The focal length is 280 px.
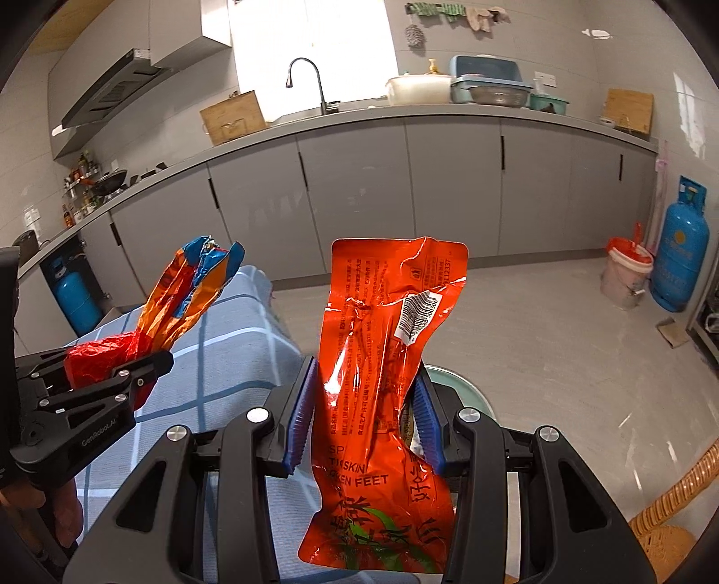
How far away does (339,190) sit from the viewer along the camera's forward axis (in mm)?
1080

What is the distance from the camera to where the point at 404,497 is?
3.24 inches

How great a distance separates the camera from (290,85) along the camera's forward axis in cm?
101.8

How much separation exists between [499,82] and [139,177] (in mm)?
2037

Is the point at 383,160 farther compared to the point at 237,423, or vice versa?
the point at 383,160

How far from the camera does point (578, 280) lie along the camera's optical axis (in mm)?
1082

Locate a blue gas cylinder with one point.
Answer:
(681, 252)

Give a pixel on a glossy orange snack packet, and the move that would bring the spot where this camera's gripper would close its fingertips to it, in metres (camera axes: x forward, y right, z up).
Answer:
(387,337), offset (-0.021, 0.010, 0.020)

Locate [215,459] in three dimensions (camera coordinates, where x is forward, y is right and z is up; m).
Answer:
(0.061, -0.041, -0.047)

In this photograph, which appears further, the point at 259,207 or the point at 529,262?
the point at 529,262

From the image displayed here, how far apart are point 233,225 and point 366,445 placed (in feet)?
4.208

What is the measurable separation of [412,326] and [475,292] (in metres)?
1.145

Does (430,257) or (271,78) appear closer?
(430,257)

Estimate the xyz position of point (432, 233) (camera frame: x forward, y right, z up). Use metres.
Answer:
(1.179, 0.322, 0.272)

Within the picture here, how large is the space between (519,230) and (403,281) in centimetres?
129.4

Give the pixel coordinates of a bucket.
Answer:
[627, 274]

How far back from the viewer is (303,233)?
1197mm

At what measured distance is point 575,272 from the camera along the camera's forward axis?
1139mm

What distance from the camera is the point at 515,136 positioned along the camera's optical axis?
887mm

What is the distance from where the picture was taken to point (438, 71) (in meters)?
1.028
